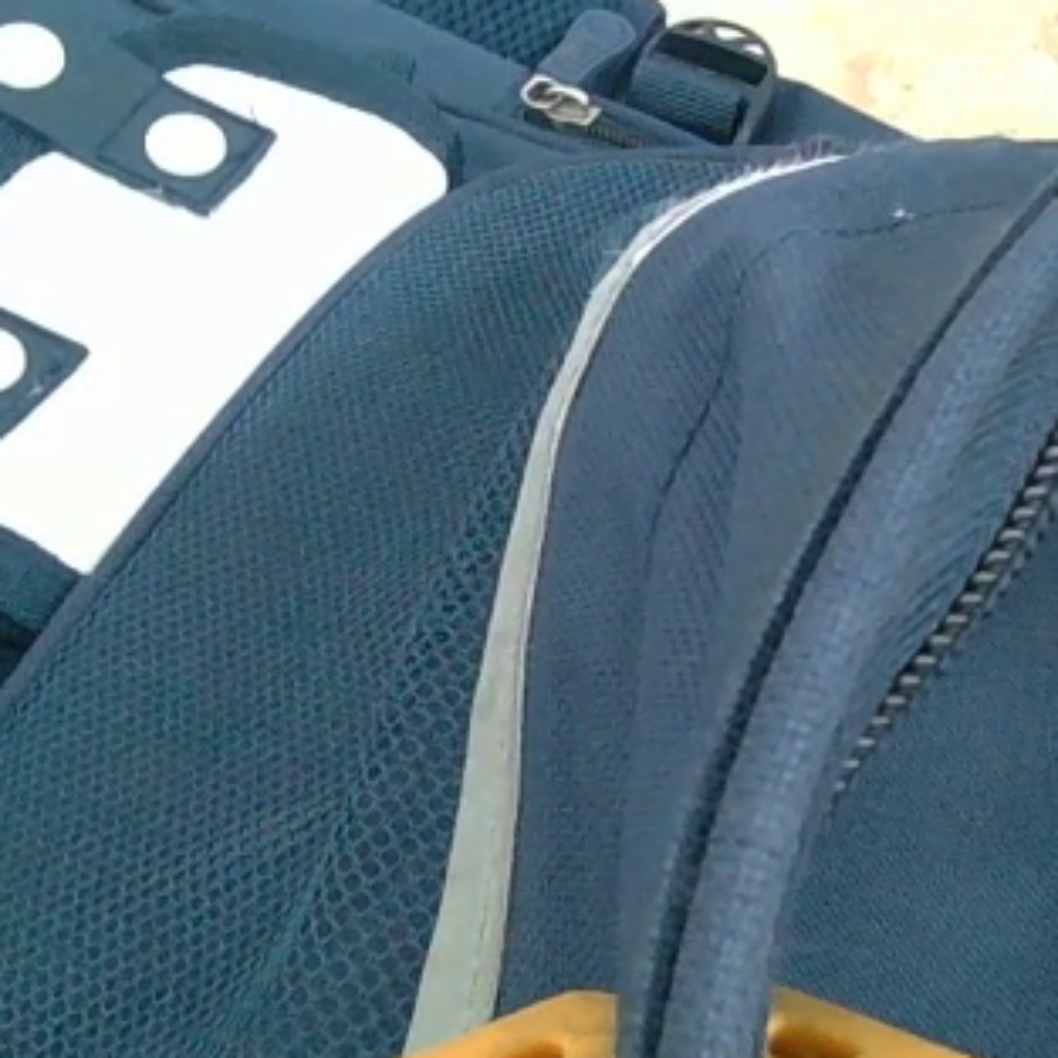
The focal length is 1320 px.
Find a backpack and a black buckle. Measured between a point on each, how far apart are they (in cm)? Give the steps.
Backpack: at (326, 501), depth: about 18.4 cm
Black buckle: at (708, 76), depth: about 28.9 cm
Difference across the image: about 11.4 cm
Depth difference = 28.9 - 18.4 = 10.5 cm
Total distance = sqrt(difference across the image^2 + depth difference^2) = sqrt(11.4^2 + 10.5^2) = 15.5 cm
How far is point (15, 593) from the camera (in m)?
0.19
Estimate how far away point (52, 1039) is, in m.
0.15
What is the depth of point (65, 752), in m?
0.17
